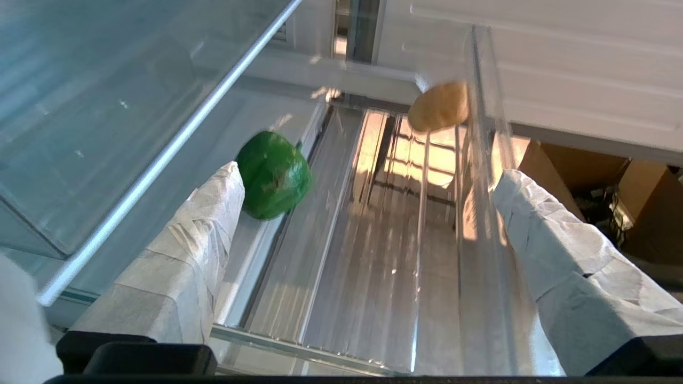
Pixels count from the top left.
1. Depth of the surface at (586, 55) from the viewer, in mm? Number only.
504
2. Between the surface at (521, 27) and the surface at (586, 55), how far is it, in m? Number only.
0.113
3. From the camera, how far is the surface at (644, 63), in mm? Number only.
506
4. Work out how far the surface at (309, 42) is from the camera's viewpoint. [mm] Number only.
522
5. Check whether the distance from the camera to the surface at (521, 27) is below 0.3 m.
No.
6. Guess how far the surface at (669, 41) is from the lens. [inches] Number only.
19.0
